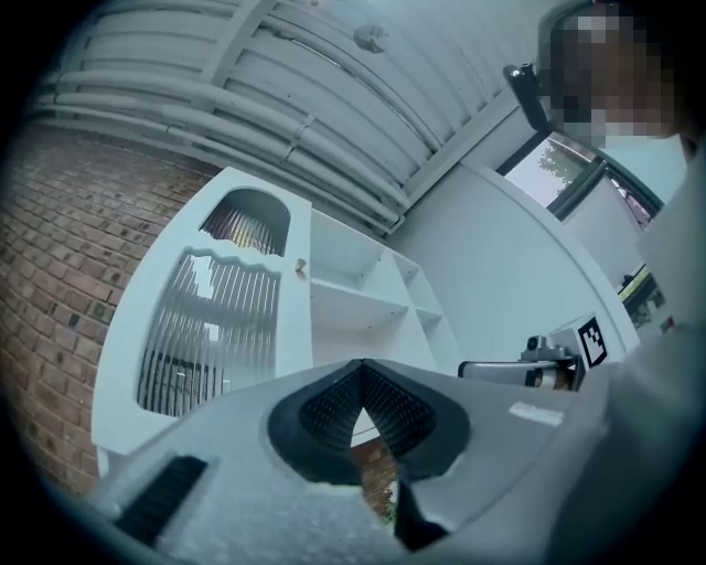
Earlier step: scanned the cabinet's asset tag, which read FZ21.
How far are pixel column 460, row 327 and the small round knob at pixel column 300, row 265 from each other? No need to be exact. About 1042 mm.
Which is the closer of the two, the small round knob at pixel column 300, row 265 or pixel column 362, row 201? The small round knob at pixel column 300, row 265 is nearer.
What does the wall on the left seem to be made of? Brown-red brick
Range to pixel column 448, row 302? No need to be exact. Around 1044 mm.
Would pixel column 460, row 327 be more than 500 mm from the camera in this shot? yes
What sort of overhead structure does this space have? White slatted ceiling with exposed pipes
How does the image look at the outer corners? The corners go black from the fisheye lens's vignetting.
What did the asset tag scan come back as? FZ21
